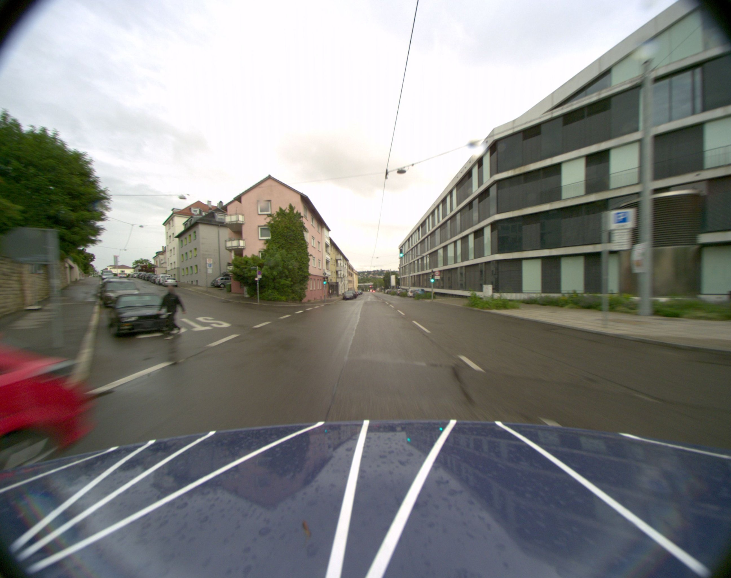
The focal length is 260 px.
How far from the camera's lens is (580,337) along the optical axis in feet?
25.6

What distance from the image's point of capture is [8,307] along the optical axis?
12.1 m

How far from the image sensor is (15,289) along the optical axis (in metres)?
13.4

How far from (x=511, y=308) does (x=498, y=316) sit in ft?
10.8

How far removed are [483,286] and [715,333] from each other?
19801mm

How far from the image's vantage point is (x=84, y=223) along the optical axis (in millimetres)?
23088

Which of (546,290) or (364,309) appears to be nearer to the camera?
(364,309)

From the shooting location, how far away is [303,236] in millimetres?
28714

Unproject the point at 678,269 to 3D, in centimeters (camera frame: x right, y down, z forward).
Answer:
(1396, -101, 1150)

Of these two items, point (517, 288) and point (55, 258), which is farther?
point (517, 288)

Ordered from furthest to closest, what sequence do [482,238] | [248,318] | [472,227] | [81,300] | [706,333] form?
[472,227] → [482,238] → [81,300] → [248,318] → [706,333]

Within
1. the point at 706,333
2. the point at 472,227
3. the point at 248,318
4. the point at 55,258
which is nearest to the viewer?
the point at 55,258

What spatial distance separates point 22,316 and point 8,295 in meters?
1.15

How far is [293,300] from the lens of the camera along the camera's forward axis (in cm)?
2699

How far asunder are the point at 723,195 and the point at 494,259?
12.7 metres

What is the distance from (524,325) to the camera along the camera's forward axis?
34.5 ft

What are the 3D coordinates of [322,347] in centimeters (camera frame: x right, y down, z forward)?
(-126, 158, 731)

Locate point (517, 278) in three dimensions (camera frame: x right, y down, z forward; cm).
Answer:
(1327, -115, 2256)

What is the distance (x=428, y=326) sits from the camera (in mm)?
10583

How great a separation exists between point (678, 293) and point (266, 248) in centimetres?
3106

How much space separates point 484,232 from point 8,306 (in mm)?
33110

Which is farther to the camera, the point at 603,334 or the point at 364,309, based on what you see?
the point at 364,309

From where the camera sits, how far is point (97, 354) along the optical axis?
276 inches
